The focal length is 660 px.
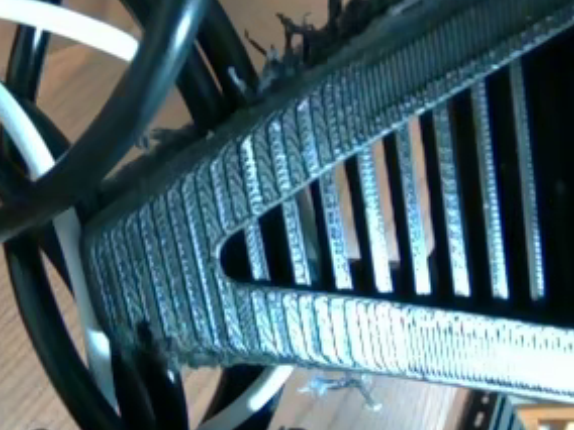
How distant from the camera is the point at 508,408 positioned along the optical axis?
571 mm

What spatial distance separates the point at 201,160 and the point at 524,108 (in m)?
0.038

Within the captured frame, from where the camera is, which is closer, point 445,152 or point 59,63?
point 445,152

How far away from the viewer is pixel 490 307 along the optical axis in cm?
8.3

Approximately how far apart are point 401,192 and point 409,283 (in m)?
0.011

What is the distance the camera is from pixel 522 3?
75mm

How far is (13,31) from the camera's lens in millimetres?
275

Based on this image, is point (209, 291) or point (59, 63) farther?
point (59, 63)

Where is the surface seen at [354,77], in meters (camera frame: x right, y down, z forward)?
(0.007, -0.015, 0.075)

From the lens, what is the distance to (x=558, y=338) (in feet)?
0.273

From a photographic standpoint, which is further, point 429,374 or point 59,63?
point 59,63

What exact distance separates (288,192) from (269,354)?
0.019 metres

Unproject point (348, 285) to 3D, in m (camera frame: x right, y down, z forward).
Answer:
(0.007, 0.008, 0.079)

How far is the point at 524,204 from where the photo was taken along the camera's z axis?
0.084 metres

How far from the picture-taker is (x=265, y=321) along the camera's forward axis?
0.077 m

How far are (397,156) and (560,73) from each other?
21mm

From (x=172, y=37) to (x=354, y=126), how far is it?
2.2 centimetres

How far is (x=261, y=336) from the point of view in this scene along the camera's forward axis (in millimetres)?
77

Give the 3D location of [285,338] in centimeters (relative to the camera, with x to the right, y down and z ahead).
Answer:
(0.0, 1.4, 7.8)

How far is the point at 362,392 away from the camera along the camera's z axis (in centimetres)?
43.7
